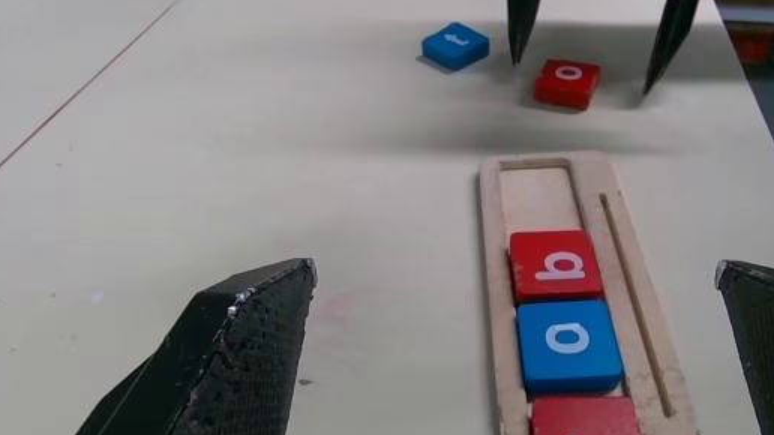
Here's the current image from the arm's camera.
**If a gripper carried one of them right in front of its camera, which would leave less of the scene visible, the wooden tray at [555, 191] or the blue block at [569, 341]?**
the wooden tray

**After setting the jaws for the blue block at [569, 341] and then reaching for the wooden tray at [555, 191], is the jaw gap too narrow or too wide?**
too narrow

